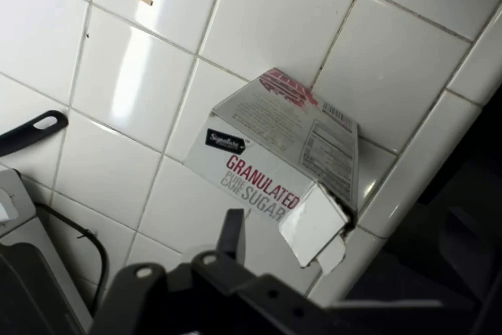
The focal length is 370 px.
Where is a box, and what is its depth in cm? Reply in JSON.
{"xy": [273, 152], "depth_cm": 19.2}
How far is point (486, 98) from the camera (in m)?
0.32
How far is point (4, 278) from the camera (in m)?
0.38
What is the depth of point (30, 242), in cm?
41.9
